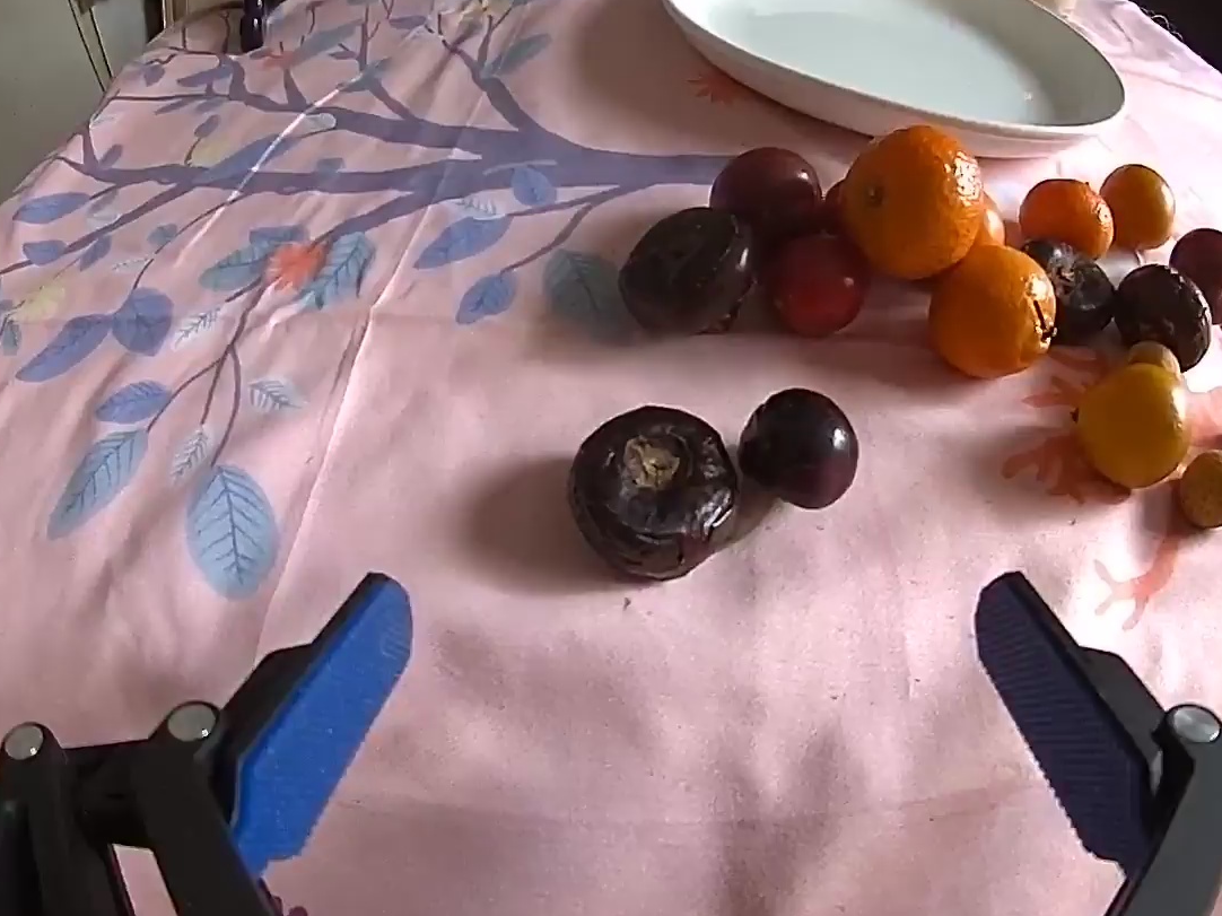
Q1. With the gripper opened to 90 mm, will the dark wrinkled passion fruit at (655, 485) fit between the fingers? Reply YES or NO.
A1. YES

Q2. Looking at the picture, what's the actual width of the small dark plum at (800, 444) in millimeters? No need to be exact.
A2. 28

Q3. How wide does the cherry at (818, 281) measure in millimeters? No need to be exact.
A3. 31

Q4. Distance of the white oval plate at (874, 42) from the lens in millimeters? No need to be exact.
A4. 354

